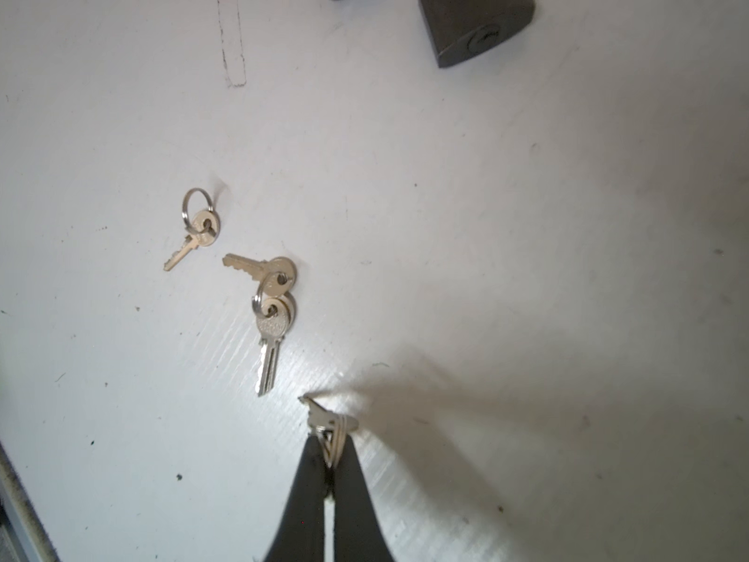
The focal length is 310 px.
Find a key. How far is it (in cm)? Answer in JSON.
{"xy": [274, 324], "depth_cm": 13.6}
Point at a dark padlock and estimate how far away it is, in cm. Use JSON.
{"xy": [470, 26], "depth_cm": 10.8}
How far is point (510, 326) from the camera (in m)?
0.107
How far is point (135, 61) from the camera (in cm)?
19.0
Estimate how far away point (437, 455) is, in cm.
11.1
